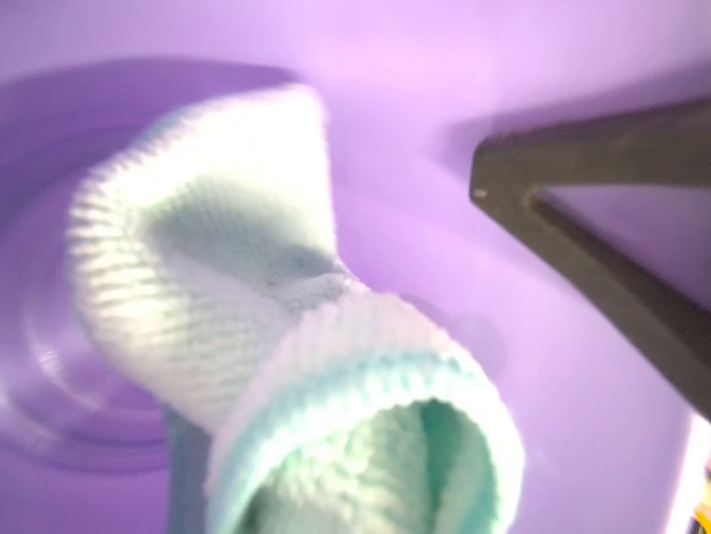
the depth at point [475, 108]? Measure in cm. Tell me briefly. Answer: In camera coordinates, point [475, 108] has a depth of 6.7 centimetres.
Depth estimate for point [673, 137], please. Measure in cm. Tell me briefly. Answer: The camera is separated from point [673, 137] by 5.8 centimetres.
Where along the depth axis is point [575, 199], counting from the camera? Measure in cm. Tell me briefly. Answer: Point [575, 199] appears at a camera distance of 7.7 centimetres.
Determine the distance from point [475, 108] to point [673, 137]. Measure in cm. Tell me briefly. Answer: The distance from point [475, 108] to point [673, 137] is 3.5 centimetres.
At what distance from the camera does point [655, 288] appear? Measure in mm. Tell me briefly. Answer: In camera coordinates, point [655, 288] has a depth of 73 millimetres.
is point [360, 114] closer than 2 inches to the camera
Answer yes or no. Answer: No
